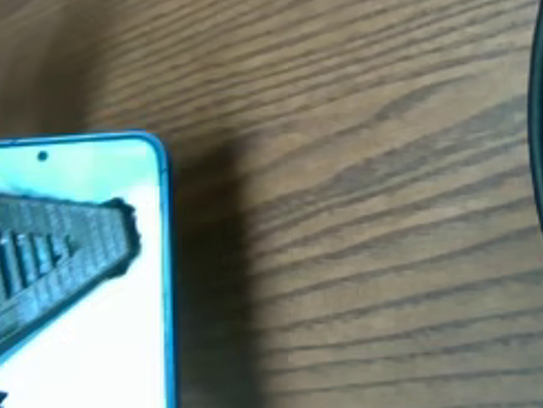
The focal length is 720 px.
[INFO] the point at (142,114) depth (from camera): 0.284 meters
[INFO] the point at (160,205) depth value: 0.215 meters
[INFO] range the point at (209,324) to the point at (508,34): 0.149 meters
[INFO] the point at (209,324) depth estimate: 0.269 meters
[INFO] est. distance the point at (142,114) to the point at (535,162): 0.158 meters
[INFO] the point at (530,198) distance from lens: 0.186 meters
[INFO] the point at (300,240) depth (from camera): 0.238 meters
